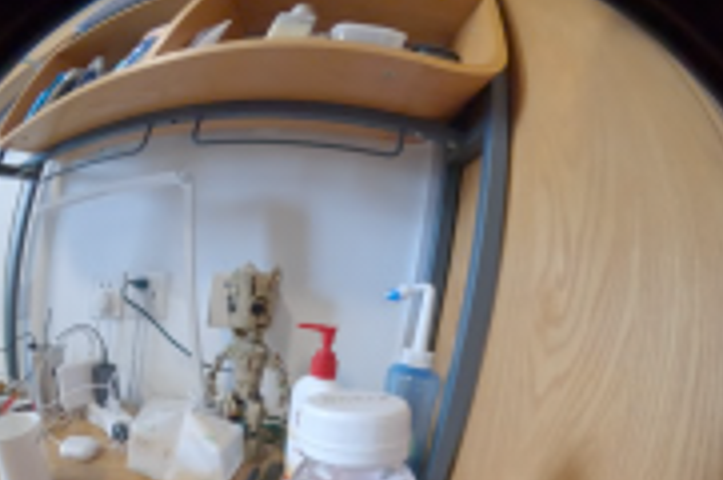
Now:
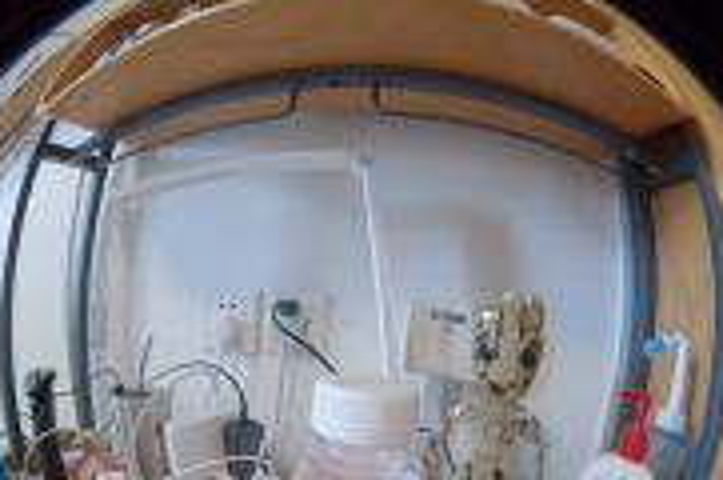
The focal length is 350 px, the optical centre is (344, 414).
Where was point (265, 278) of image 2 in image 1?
[130, 262]
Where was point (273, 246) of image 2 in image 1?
[136, 239]
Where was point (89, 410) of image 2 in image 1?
[15, 363]
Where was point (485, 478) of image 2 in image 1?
[243, 398]
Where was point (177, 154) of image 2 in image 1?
[85, 168]
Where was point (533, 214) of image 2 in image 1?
[330, 199]
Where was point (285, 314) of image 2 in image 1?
[137, 288]
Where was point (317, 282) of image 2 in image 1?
[161, 264]
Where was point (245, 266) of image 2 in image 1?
[118, 255]
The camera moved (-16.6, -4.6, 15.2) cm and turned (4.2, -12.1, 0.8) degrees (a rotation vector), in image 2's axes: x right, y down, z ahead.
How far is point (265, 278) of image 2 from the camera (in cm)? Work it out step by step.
In image 1: (130, 262)
Lens distortion: too large to triangulate
Estimated depth ≈ 41.3 cm
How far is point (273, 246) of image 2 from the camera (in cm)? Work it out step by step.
In image 1: (136, 239)
Lens distortion: too large to triangulate
Estimated depth ≈ 40.2 cm
